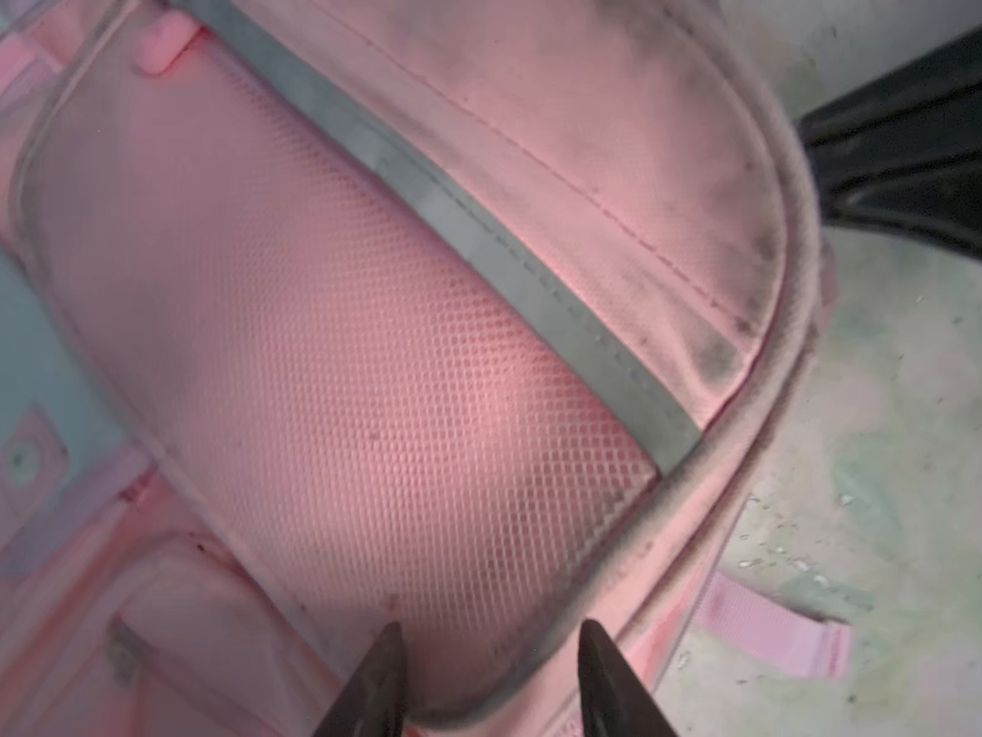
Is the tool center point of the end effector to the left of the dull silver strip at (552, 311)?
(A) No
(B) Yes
(B)
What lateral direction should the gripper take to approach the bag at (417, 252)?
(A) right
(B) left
(B)
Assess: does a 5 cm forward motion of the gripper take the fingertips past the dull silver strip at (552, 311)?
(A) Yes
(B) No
(A)
